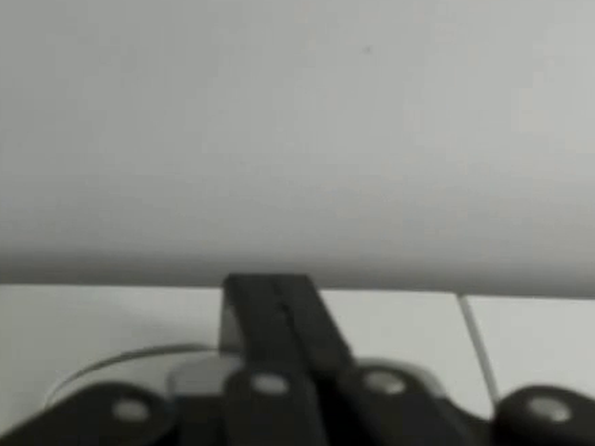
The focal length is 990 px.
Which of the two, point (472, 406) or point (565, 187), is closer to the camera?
point (472, 406)

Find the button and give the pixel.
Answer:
[114, 373]

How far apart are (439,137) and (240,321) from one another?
65 millimetres

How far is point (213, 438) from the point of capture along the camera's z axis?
0.399ft

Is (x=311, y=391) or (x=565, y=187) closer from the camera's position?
(x=311, y=391)

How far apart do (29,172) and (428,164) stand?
0.253 ft

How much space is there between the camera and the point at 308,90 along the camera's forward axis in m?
0.181

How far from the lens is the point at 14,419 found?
0.533 ft

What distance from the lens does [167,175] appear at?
0.191 m

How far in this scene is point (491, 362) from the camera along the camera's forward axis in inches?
7.97

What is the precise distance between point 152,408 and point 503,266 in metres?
0.128

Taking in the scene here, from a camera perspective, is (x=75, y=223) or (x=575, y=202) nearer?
(x=75, y=223)

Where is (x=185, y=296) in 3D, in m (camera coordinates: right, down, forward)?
(-0.022, 0.014, 0.194)

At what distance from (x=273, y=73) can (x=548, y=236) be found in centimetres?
8.0

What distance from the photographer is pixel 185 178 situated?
19.3 cm

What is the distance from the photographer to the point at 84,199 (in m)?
0.193

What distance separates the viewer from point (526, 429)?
12.5 cm

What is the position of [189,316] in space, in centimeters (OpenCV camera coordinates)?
(-2.1, 1.8, 19.1)
